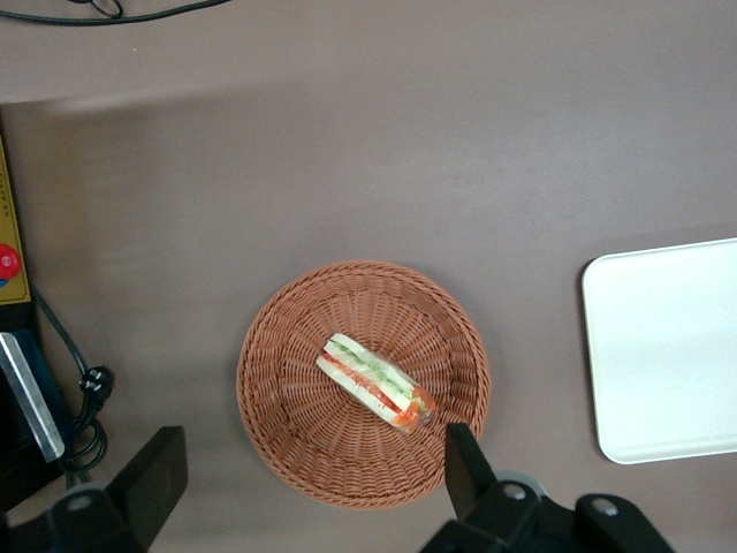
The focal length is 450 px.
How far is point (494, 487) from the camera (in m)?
0.11
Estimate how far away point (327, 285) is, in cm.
53.3
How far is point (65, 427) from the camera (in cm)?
55.0
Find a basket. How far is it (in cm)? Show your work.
Position in the image: (288, 444)
Endpoints: (284, 479), (439, 288)
Span in pixels = √((439 - 284)² + (479 - 288)²) = 246 px
True span ≈ 28.9 cm
Distance = focal length × true span / span in pixels = 450 × 28.9 / 246 = 52.9 cm
